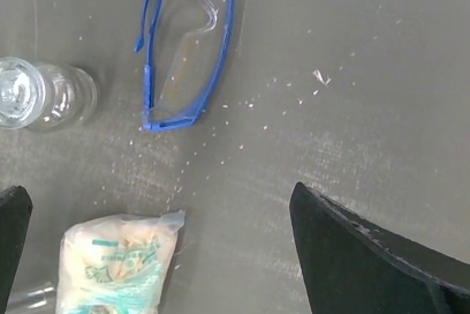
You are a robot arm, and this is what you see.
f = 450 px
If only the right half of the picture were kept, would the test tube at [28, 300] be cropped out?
yes

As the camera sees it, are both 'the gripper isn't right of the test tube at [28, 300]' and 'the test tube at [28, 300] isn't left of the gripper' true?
no

